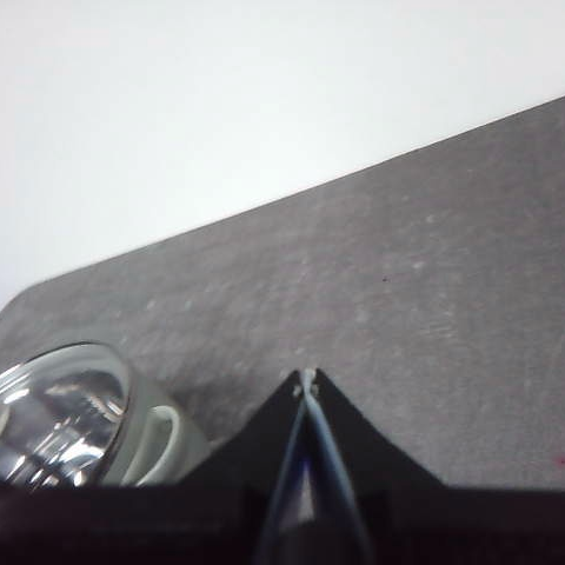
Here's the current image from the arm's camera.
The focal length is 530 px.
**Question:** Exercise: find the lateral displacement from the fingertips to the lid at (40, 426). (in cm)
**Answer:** That's 24.3 cm left.

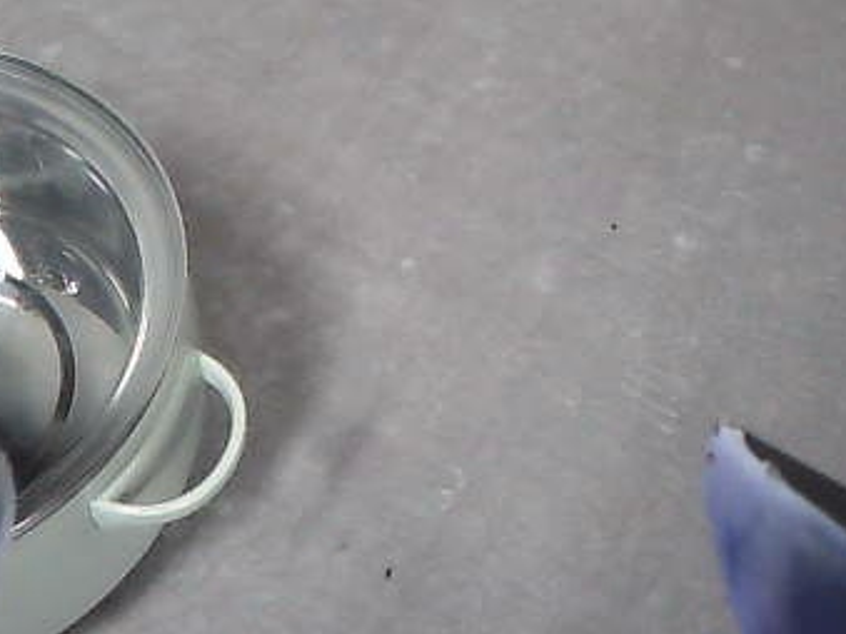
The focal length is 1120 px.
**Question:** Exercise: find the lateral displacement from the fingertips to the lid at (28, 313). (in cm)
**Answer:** That's 16.2 cm left.

